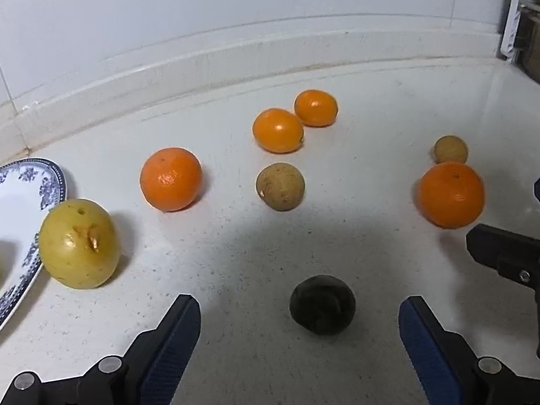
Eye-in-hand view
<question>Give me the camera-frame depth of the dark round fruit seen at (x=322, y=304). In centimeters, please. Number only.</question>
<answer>13</answer>
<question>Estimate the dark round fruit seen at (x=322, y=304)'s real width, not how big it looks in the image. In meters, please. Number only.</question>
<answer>0.03</answer>
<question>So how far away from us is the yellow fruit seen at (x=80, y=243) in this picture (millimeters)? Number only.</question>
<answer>131</answer>
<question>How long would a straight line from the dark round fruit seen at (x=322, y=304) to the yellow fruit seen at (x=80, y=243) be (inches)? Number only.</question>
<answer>5</answer>
